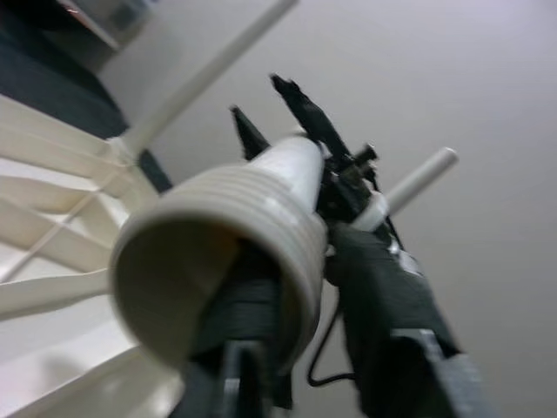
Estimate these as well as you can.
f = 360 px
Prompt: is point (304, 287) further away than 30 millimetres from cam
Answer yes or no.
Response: yes

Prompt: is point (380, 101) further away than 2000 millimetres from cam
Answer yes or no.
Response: no

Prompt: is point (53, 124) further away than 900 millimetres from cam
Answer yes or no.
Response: no

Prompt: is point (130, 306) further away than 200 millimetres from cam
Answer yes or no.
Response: no

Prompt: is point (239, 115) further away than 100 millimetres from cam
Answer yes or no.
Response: yes

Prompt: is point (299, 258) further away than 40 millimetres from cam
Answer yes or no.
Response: yes

